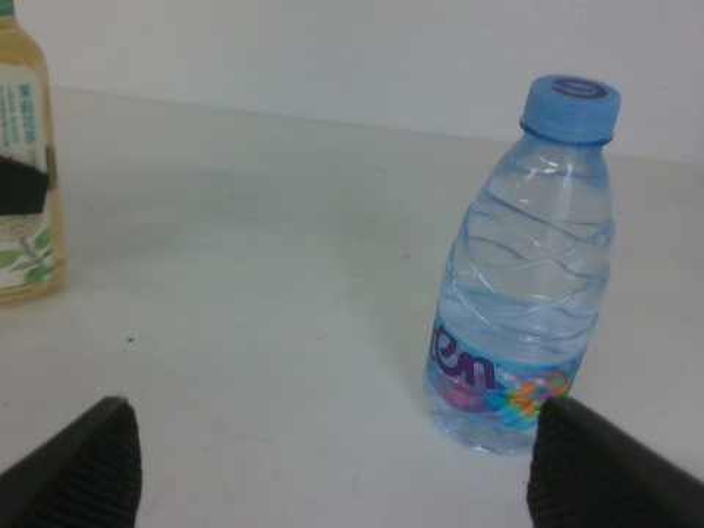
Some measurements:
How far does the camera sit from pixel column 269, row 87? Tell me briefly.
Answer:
Roughly 63 cm.
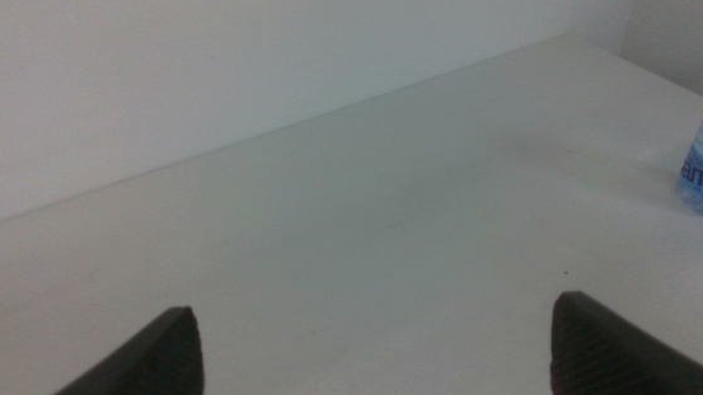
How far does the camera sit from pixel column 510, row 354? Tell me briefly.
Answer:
Roughly 44 cm.
